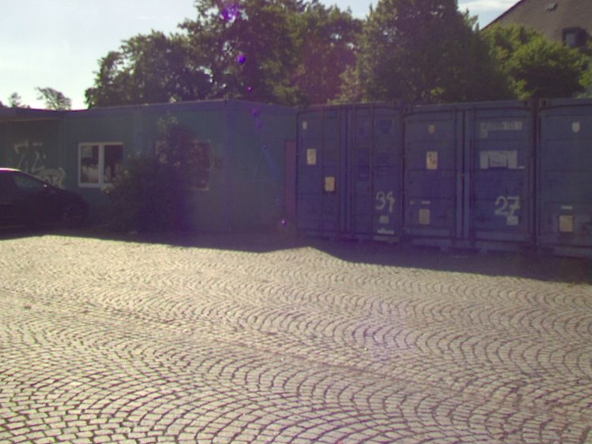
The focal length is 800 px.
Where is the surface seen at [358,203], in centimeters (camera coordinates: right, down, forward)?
(119, -37, 1556)

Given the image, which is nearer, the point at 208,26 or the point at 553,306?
the point at 553,306

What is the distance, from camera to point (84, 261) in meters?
13.2

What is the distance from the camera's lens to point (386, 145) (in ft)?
49.7

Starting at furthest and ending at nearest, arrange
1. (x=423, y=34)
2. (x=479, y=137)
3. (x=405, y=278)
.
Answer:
(x=423, y=34)
(x=479, y=137)
(x=405, y=278)

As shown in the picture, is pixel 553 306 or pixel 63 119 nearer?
pixel 553 306

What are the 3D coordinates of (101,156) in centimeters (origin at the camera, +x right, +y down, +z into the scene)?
(-509, -166, 2074)

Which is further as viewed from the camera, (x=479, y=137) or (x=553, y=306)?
(x=479, y=137)

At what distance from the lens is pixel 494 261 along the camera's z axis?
1383 cm

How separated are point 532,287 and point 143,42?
4083cm

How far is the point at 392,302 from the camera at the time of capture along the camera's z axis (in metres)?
9.61

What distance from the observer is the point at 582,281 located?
37.6 ft

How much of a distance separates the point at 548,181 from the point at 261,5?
1526 inches

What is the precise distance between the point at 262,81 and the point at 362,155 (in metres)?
34.0

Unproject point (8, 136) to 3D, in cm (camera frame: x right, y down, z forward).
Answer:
(-839, -241, 2295)

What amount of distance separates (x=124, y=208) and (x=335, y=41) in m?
61.7

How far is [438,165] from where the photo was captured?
1444cm

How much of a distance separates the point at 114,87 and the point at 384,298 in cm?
4258

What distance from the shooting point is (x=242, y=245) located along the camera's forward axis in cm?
1618

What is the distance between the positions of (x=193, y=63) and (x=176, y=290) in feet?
132

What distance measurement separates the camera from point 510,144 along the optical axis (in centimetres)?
1361

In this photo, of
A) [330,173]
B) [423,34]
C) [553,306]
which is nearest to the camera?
[553,306]

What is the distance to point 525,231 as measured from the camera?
13.5 m
